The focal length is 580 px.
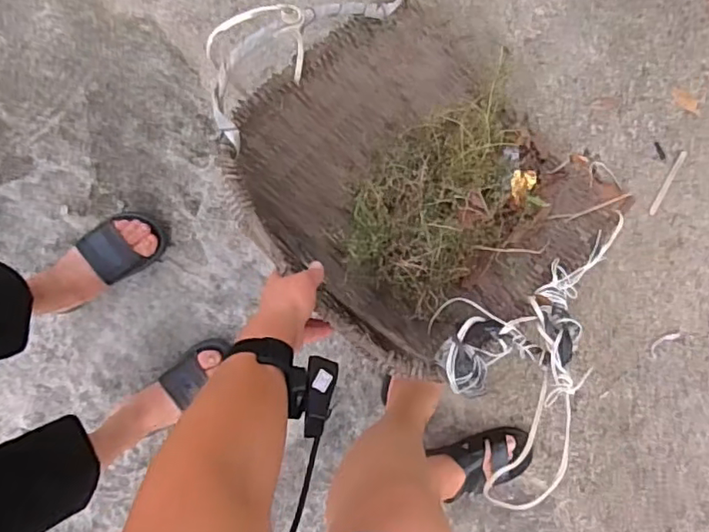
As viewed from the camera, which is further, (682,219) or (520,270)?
(682,219)

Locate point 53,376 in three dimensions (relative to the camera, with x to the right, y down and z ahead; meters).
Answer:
(-0.544, 0.202, 1.172)

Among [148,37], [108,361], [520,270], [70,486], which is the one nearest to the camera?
[520,270]

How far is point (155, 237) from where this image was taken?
3.406 feet

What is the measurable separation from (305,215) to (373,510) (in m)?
0.433

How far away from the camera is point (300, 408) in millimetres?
530

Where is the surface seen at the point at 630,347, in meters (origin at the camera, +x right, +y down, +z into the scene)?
(0.481, 0.143, 0.948)

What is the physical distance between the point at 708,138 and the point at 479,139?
0.447 meters

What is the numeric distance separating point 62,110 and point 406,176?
0.683 meters

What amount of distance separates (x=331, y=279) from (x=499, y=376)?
1.241ft

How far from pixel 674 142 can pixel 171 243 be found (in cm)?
87.6

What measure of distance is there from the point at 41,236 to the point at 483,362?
84.3 cm

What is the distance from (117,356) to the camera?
1.133m

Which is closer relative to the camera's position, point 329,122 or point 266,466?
point 266,466

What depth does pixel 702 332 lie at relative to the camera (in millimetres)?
922

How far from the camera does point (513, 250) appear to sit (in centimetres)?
77.7

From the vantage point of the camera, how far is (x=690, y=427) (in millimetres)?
960

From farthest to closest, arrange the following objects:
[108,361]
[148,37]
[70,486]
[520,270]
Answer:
[108,361] > [148,37] > [70,486] > [520,270]

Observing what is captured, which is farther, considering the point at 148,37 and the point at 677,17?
the point at 148,37

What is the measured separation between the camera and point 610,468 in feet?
3.267

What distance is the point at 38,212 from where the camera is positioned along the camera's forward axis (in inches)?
43.94

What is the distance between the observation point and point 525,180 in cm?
76.1

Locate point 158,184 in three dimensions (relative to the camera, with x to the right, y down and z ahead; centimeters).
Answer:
(-33.1, -14.4, 106.5)
